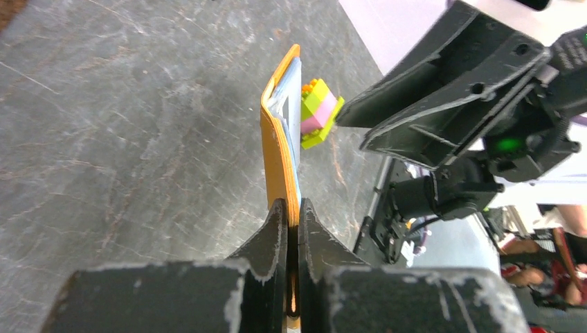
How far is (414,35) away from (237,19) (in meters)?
0.41

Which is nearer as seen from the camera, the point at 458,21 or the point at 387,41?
the point at 458,21

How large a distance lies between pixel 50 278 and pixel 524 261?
12.295ft

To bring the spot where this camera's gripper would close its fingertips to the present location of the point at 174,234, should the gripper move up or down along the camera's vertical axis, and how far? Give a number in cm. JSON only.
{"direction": "down", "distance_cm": 3.3}

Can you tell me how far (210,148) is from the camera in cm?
27.5

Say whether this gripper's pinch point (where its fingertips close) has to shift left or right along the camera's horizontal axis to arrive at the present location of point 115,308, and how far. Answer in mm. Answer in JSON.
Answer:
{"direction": "left", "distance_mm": 17}

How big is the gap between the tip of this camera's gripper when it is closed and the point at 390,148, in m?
0.09

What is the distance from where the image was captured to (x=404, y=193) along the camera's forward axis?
0.47 m

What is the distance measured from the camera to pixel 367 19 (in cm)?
61.7

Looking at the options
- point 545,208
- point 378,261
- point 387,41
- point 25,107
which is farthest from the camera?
point 545,208

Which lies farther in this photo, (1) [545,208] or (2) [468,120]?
(1) [545,208]

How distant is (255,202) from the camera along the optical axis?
294 millimetres

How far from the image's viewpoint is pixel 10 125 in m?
0.18

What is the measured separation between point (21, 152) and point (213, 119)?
0.467 feet

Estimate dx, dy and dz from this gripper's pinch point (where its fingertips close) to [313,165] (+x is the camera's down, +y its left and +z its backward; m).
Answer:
(-0.021, -0.021, -0.227)

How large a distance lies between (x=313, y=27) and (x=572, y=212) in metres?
1.26

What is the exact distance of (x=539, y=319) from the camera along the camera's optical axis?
323.5 centimetres

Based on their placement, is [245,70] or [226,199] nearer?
[226,199]

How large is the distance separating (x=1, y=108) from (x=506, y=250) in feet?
12.36

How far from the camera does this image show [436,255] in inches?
22.48

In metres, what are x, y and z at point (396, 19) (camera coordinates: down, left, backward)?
(-0.298, -0.198, -0.598)

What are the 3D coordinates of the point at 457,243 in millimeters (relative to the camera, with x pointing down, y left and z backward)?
(172, -361, -676)

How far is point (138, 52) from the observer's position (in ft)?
0.82

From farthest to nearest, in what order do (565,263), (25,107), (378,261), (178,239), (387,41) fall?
(565,263)
(387,41)
(378,261)
(178,239)
(25,107)

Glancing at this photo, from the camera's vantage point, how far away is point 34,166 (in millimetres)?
180

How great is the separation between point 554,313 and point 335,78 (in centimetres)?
415.0

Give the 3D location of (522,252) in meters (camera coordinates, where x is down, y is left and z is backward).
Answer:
(0.841, -2.226, -2.943)
